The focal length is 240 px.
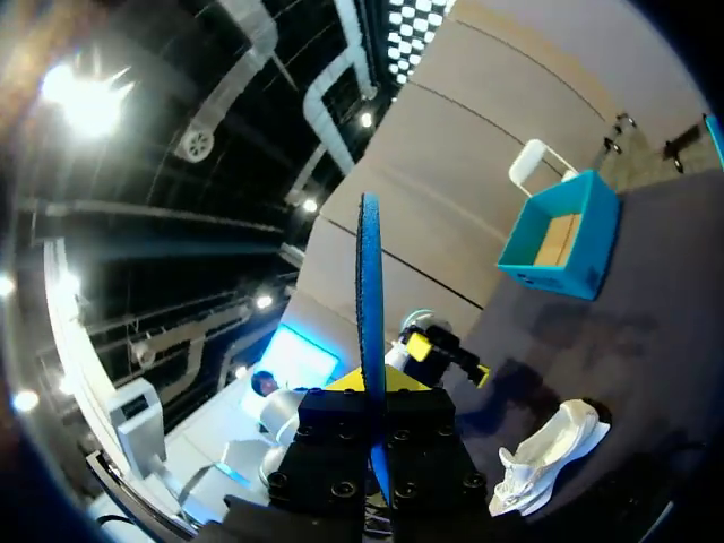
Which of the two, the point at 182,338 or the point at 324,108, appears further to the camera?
the point at 324,108

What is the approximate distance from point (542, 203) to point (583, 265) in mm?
400

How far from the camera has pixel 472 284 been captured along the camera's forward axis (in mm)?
1761

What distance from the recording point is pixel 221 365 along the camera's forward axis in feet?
16.361

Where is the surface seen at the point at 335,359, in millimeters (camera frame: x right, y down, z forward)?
(-396, 750, 2095)

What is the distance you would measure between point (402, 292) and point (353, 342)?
718 mm

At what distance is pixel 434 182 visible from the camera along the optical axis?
1819 millimetres

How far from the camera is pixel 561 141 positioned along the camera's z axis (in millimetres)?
1309

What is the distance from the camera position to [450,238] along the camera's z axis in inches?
71.23

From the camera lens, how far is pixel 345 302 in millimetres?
2064

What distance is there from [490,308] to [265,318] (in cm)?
603.3

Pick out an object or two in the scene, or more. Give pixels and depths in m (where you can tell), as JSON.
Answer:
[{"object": "insole", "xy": [370, 294]}, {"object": "teal box", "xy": [560, 238], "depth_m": 0.622}]

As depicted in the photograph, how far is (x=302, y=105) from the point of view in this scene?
3.771m

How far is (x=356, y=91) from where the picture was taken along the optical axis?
4.408 meters

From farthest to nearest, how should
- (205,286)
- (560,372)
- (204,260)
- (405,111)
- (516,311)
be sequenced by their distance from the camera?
(205,286) > (204,260) > (405,111) > (516,311) > (560,372)

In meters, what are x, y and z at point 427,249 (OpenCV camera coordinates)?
(0.371, -0.218, 1.776)

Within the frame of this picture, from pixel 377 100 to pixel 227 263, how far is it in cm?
528.0

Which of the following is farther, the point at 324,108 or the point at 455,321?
the point at 324,108
